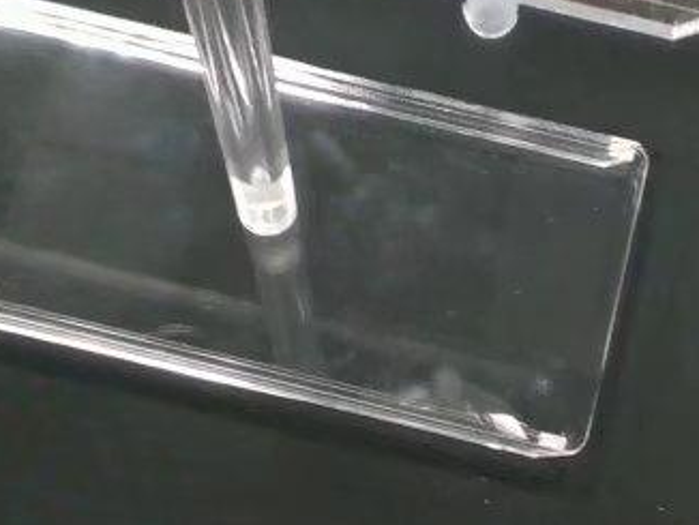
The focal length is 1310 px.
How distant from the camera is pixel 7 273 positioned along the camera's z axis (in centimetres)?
36.2

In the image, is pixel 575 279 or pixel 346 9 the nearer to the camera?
pixel 575 279

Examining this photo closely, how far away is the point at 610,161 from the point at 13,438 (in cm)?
17.8

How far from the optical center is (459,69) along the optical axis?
385mm

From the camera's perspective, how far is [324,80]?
38.4 centimetres

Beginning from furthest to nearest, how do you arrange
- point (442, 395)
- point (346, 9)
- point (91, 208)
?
point (346, 9) > point (91, 208) > point (442, 395)

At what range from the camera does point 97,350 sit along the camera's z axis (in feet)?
1.155

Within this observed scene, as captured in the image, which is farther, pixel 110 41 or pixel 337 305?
pixel 110 41

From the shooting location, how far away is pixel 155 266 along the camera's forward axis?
14.20 inches

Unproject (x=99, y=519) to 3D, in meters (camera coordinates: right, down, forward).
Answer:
(-0.062, 0.065, 0.334)

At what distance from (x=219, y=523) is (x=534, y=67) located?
0.160m

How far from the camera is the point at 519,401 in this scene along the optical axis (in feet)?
1.122

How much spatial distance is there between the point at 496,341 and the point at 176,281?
3.44 inches

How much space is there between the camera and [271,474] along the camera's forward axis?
33.7cm

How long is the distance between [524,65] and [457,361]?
95 millimetres

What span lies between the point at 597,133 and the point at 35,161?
15.7cm

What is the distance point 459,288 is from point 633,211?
5.5cm

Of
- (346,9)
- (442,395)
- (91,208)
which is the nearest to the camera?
(442,395)

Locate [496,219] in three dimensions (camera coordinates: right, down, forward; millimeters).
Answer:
(41, -12, 364)

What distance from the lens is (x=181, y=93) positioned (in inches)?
15.06

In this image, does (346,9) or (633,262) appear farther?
(346,9)

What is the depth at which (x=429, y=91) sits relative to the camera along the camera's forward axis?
38.2 cm

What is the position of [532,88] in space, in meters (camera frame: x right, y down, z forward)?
(0.053, -0.051, 0.382)
